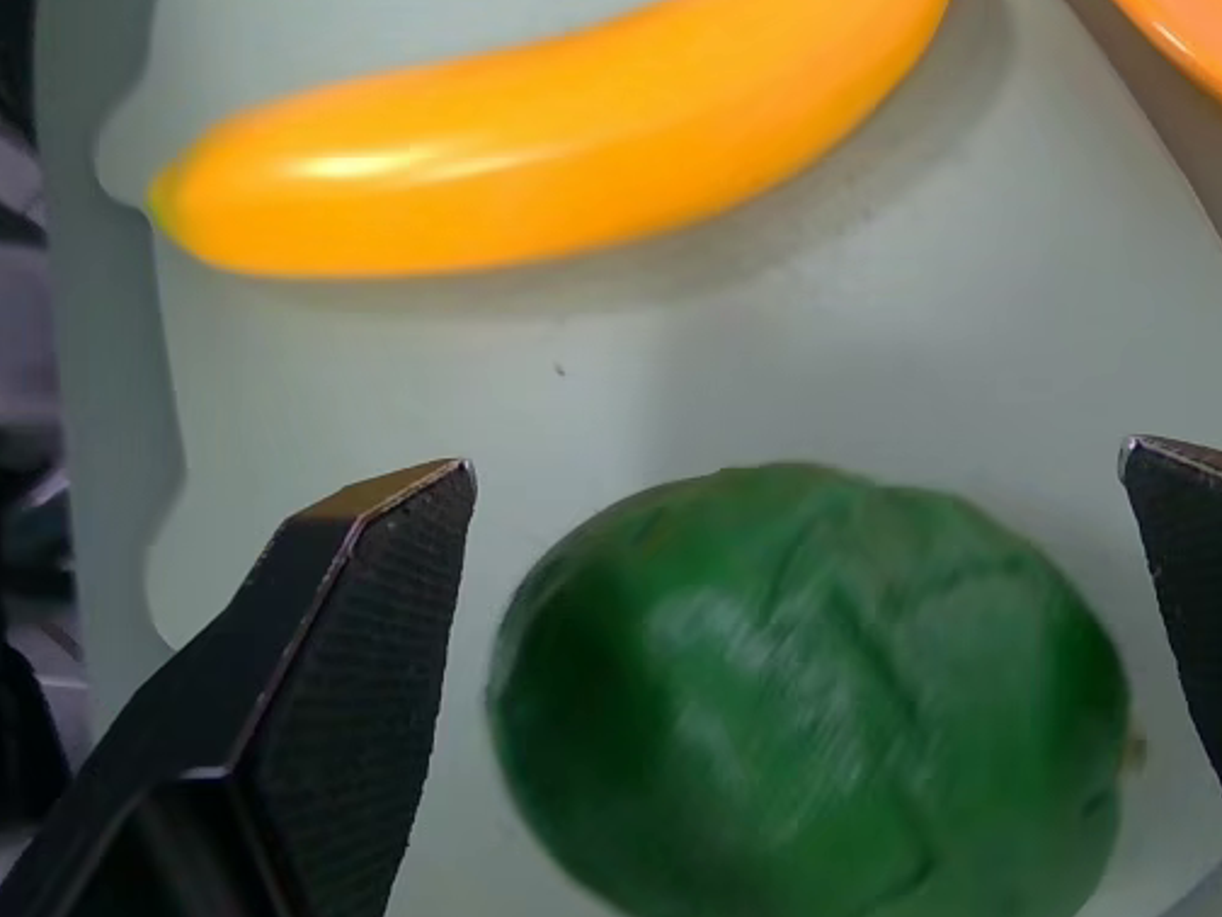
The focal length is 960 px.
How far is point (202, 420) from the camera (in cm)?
16.7
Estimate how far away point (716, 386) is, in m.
0.15
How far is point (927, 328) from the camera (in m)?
0.15
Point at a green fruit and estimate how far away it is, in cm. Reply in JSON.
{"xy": [803, 712], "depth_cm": 8.2}
